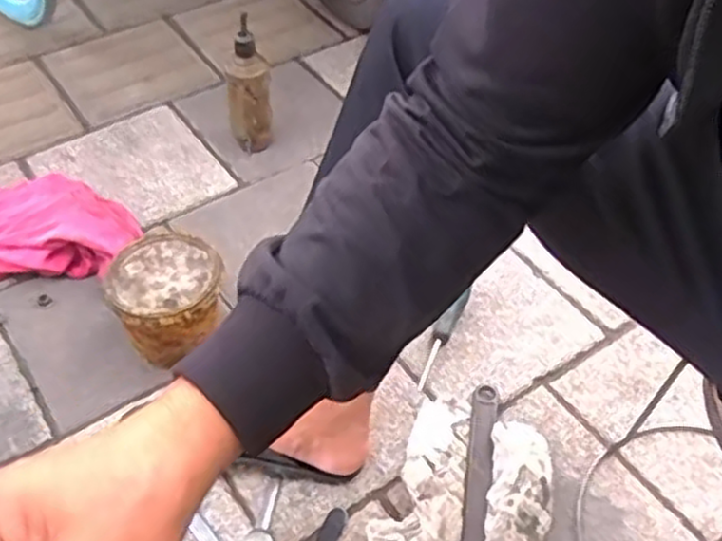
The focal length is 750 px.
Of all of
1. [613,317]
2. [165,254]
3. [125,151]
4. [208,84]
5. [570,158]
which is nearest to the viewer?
[570,158]

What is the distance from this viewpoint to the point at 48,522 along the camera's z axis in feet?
1.018

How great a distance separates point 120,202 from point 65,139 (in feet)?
0.632

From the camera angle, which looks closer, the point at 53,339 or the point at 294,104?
the point at 53,339

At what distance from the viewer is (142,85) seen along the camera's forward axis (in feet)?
4.154

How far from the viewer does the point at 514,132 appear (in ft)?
1.200

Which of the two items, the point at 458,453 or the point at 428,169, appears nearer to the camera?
the point at 428,169

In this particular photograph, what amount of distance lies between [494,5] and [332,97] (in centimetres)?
104.5

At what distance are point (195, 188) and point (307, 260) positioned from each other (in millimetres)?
766

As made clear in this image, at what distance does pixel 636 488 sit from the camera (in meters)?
0.821

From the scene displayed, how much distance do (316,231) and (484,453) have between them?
0.531 metres

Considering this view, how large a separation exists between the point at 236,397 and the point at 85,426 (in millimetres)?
543

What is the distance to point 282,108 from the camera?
1.318 meters

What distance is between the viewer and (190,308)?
82.7 centimetres

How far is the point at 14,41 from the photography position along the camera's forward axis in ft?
4.374

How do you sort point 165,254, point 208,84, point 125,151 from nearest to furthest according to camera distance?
point 165,254
point 125,151
point 208,84

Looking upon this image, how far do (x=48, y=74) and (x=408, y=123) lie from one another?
105.3cm

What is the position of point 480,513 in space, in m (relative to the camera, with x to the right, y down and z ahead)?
(0.127, 0.259, 0.801)

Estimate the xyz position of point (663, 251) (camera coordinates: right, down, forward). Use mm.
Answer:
(215, -14, 533)

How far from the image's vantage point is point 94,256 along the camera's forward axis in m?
0.970

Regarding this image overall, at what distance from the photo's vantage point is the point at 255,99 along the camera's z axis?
1085 mm

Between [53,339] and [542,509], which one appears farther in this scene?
[53,339]

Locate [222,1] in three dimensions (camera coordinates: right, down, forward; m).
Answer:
(-0.271, -0.529, 1.472)
